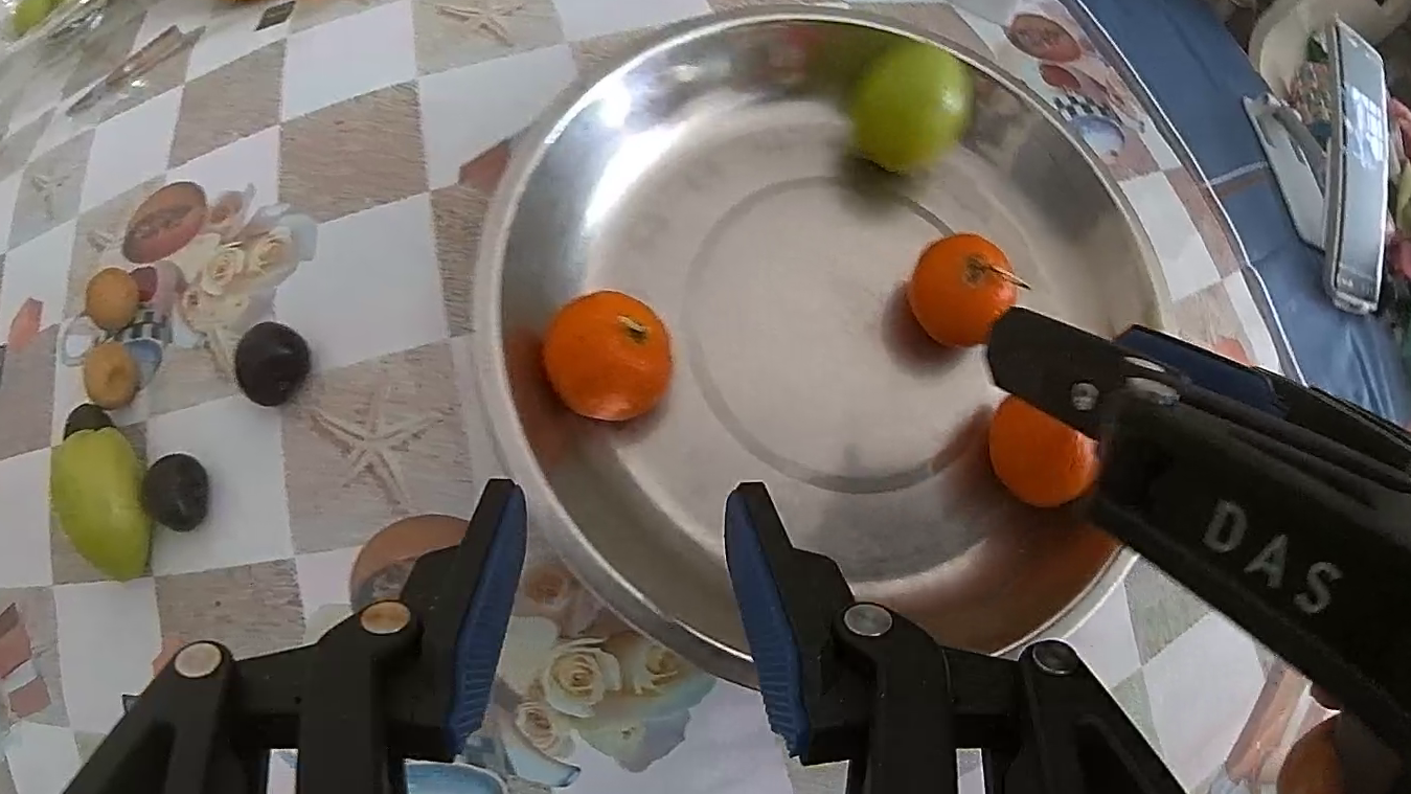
### In a mirrored copy of this image, which would be further right, the green mango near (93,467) or the tangerine near (605,343)?
The green mango

### If the camera swivels sideways, in which direction, left or right, is the green mango lost before it is ever centred?
Right

